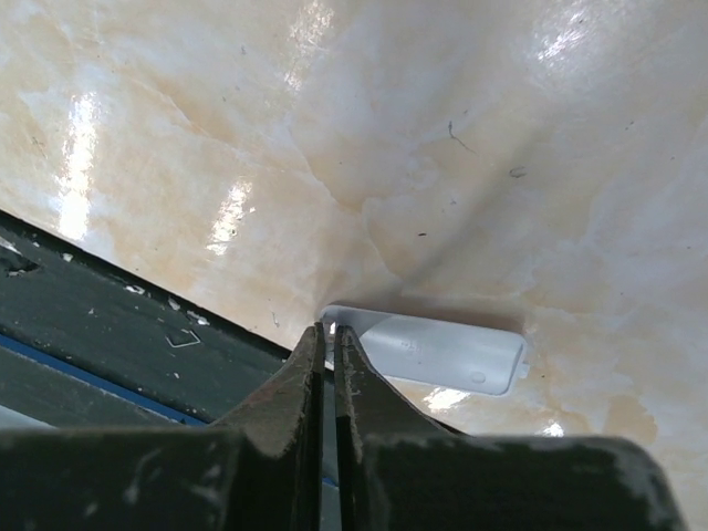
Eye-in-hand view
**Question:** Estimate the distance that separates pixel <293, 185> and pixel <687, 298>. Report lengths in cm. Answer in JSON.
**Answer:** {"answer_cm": 10.3}

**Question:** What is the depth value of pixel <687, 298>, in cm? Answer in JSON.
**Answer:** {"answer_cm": 12.1}

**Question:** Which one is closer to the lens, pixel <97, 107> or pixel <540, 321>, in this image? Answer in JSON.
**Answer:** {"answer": "pixel <97, 107>"}

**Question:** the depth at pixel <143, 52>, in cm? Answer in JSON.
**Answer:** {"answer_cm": 10.3}

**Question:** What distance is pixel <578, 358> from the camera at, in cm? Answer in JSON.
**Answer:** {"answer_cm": 14.2}

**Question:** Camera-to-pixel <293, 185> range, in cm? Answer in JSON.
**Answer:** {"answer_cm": 11.9}

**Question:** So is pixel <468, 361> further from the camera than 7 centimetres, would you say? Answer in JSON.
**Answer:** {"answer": true}

